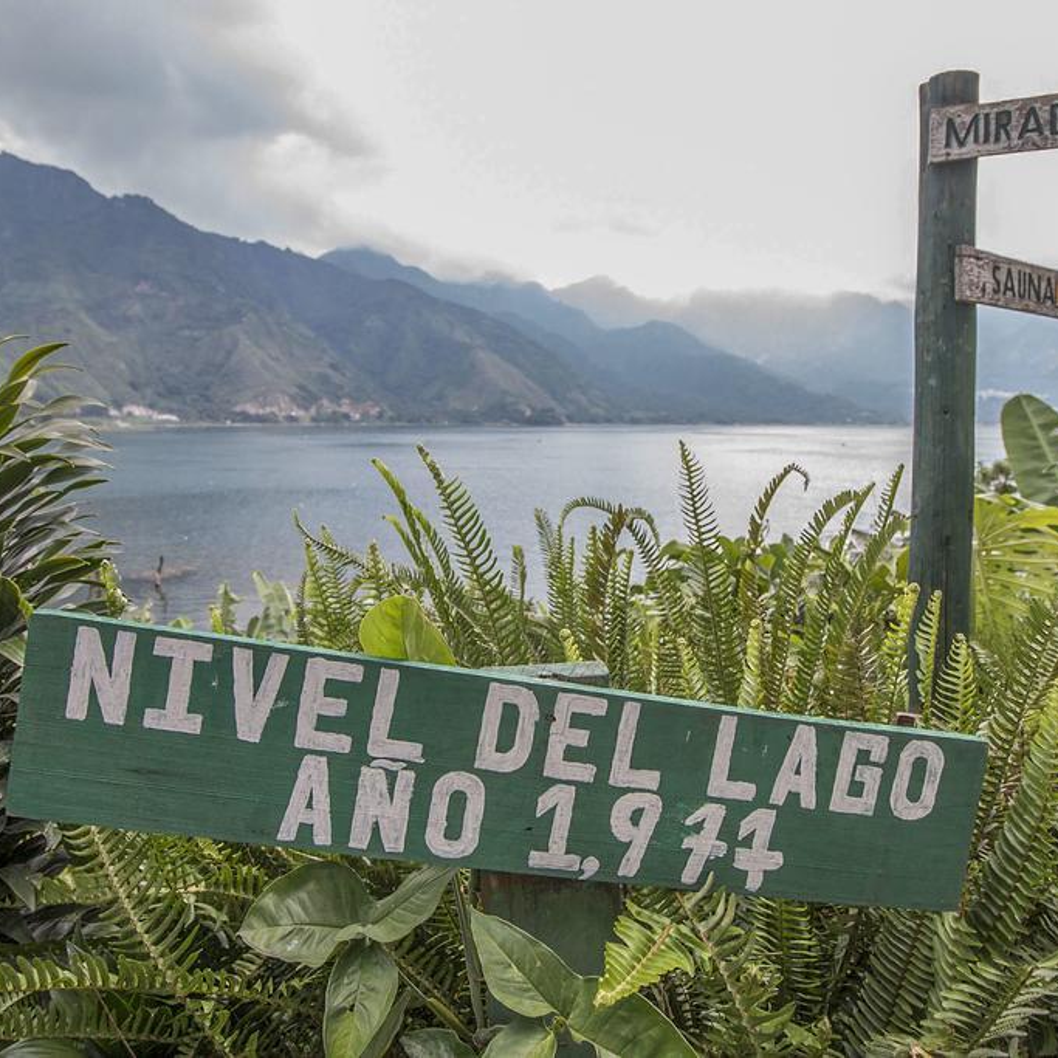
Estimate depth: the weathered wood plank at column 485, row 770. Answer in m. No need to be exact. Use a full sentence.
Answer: The weathered wood plank at column 485, row 770 has a depth from the camera of 0.96 m.
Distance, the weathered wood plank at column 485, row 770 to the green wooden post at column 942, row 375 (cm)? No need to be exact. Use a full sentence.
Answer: distance from the weathered wood plank at column 485, row 770 to the green wooden post at column 942, row 375 is roughly 174 cm
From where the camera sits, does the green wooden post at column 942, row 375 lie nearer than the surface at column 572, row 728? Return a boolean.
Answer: false
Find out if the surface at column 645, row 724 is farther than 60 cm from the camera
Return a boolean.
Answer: true
